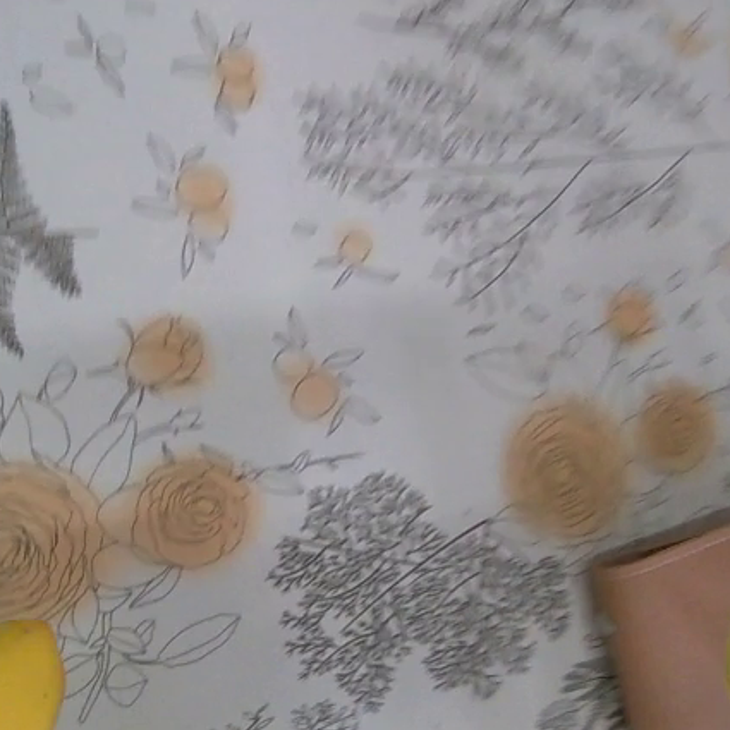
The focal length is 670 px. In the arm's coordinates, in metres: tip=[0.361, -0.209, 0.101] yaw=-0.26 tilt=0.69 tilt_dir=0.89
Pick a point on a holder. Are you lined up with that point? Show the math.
Holder: pixel (699, 641)
Spot straight below the gripper: (287, 590)
Gap right in the picture ≈ 0.113 m
Gap up in the picture ≈ -0.017 m
Picture right, in the arm's axes = (cos(yaw), sin(yaw)) = (cos(-0.26), sin(-0.26)) = (0.966, -0.257)
Picture up, in the arm's axes = (-sin(yaw), cos(yaw)) = (0.257, 0.966)
Move = gap right × picture right + gap up × picture up = 0.113 × (0.966, -0.257) + (-0.017) × (0.257, 0.966) = (0.105, -0.045) m
Goal = tip + move = (0.361, -0.209) + (0.105, -0.045) = (0.466, -0.254) m
Distance to move = √(0.105² + (-0.045)²) = 0.114 m
Lined up (within 0.02 m)? 0.114 ≥ 0.02, so no
